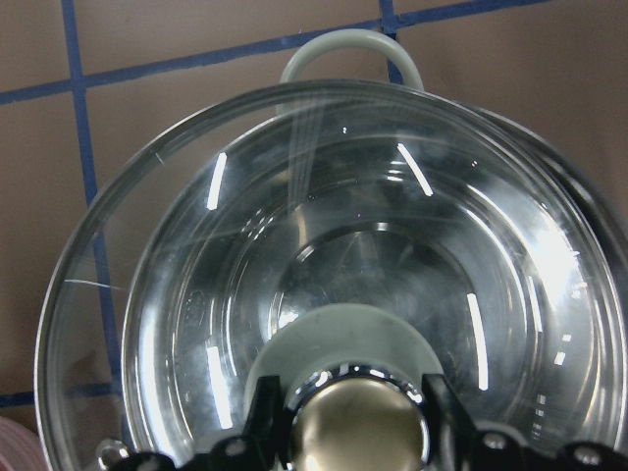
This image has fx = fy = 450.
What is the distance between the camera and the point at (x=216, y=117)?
0.212 m

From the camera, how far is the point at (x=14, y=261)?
0.354 m

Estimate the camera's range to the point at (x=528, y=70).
0.322 m

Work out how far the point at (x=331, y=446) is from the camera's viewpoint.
0.147 m

